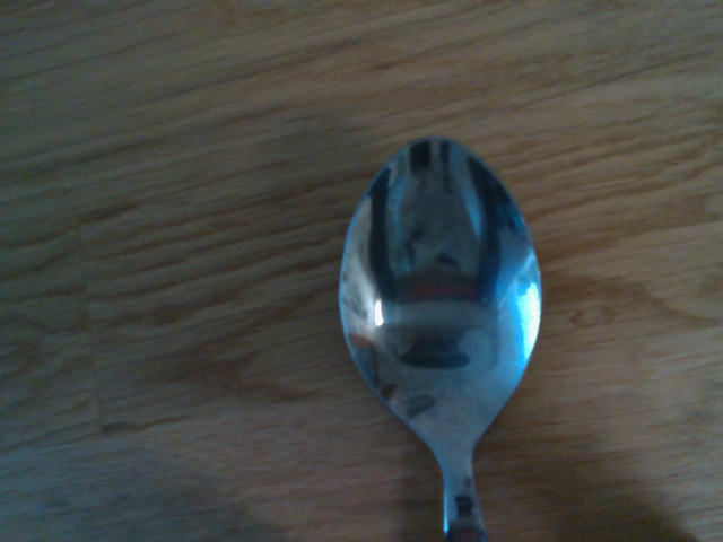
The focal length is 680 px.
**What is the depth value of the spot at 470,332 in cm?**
13.5 centimetres

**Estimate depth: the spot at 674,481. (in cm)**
15.3 centimetres

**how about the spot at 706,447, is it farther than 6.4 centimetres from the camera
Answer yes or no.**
yes

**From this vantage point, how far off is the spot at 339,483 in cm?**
15.5 centimetres

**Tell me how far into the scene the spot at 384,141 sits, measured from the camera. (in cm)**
16.6 centimetres

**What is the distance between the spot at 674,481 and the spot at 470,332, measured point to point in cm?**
6.2 centimetres

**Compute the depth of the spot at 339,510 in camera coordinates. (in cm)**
15.4 centimetres

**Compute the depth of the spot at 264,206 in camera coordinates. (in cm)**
16.4 centimetres

